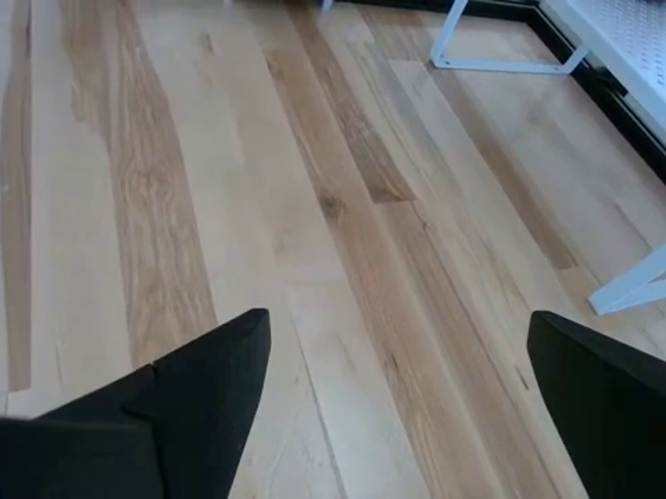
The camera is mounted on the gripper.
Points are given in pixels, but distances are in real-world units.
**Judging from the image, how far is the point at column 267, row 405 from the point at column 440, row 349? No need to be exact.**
About 0.11 metres, straight-line.

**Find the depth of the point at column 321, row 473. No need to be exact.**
I'd say 0.23 metres.

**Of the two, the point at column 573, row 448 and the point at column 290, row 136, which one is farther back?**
The point at column 290, row 136 is further.

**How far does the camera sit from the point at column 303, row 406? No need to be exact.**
Depth: 0.24 metres.

